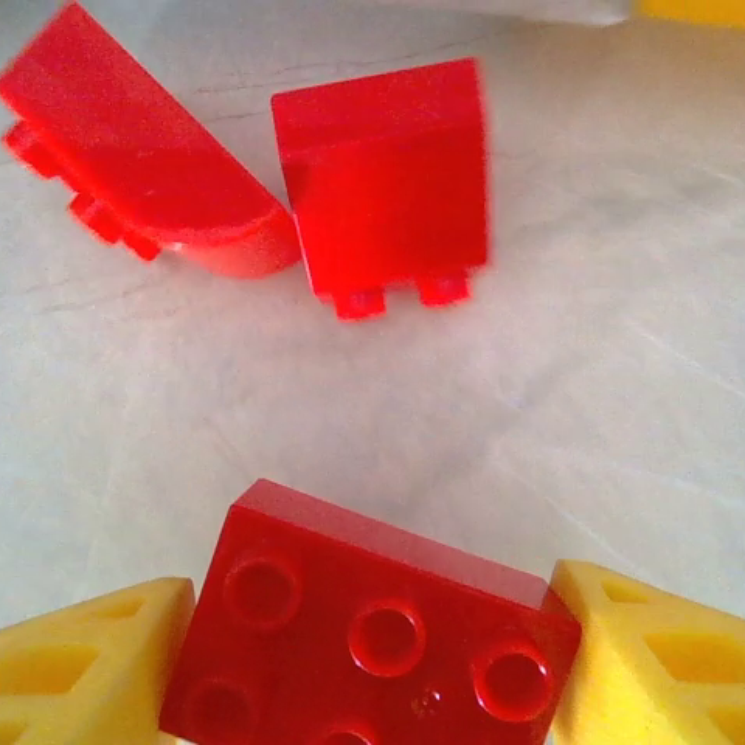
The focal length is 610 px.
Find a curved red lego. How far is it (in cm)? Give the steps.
Position in the image: (137, 163)
Edge pixels: (89, 226), (195, 120)
Size in the image = sqrt((195 - 89)**2 + (226 - 120)**2) = 150 px
Actual size ~ 2.4 cm
Depth = focal length * actual size / size in the image = 610 * 2.4 / 150 = 9.8 cm
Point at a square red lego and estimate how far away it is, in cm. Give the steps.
Position in the image: (385, 179)
Edge pixels: (372, 77), (407, 285)
Size in the image = sqrt((407 - 372)**2 + (285 - 77)**2) = 211 px
Actual size ~ 3.2 cm
Depth = focal length * actual size / size in the image = 610 * 3.2 / 211 = 9.3 cm
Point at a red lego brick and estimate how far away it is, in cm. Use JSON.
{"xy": [362, 620], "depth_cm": 7.3}
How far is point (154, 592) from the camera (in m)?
0.082
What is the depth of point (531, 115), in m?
0.120
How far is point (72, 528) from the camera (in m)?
0.125
